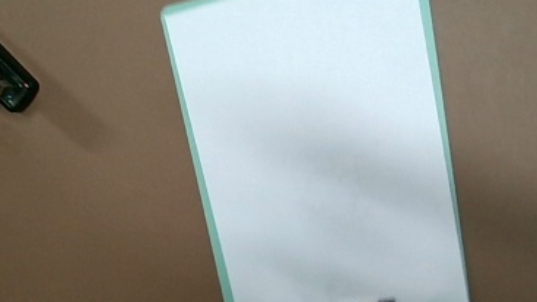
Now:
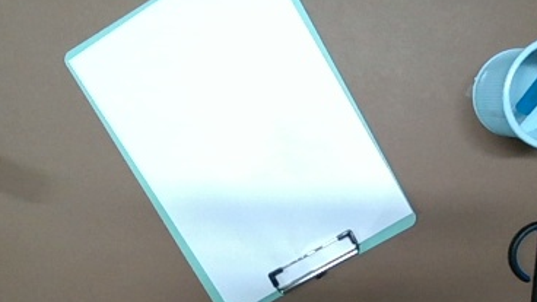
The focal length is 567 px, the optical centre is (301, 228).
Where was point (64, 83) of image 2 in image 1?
[153, 38]
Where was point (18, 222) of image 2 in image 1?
[63, 162]
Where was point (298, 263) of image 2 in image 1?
out of view
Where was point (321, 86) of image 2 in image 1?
[422, 138]
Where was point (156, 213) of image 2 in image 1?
[201, 205]
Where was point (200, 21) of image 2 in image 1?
[317, 21]
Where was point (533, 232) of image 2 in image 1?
out of view
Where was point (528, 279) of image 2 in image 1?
out of view
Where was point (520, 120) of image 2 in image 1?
out of view
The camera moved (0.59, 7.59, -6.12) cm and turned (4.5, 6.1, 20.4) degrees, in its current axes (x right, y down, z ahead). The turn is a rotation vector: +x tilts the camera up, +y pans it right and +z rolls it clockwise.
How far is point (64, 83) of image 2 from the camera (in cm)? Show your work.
In image 1: (153, 38)
Lens distortion: small
Corrected for the turn = (153, 38) rotated by (-4.5, -6.1, -20.4) degrees = (40, 154)
Disparity in y = 154 - 83 = 71 px
Pixels from centre = 154 - 228 = -74 px
Depth = (focal length · move down - pixels from centre · move ahead) / disparity = (567 · 7.59 - (-74) · (-6.12)) / 71 = (4303.53 - 452.88) / 71 = 3850.65 / 71 = 54.2 cm
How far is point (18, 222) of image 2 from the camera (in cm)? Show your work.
In image 1: (63, 162)
Lens distortion: small
Corrected for the turn = (63, 162) rotated by (-4.5, -6.1, -20.4) degrees = (-11, 306)
Disparity in y = 306 - 222 = 84 px
Pixels from centre = 306 - 228 = 78 px
Depth = (focal length · move down - pixels from centre · move ahead) / disparity = (567 · 7.59 - 78 · (-6.12)) / 84 = (4303.53 - (-477.36)) / 84 = 4780.89 / 84 = 56.9 cm
